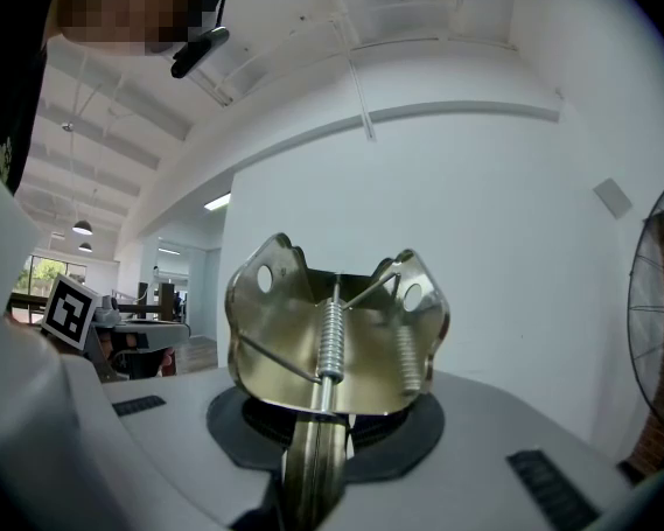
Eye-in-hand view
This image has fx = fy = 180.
Compute the depth of the surface at (417, 190) in camera coordinates. (Unit: millimetres) About 671mm from the camera.
From the camera's viewpoint, is the surface at (191, 181) closer in than the surface at (452, 163)? Answer yes or no. no
In this image, which is closer: the surface at (186, 349) or the surface at (354, 245)? The surface at (354, 245) is closer.
I wonder if the surface at (459, 161) is further away from the camera than the surface at (459, 370). Answer yes or no. yes
Find the distance between the surface at (459, 161) and the surface at (186, 349). (Unit: millimetres) My estimate is 5083mm.
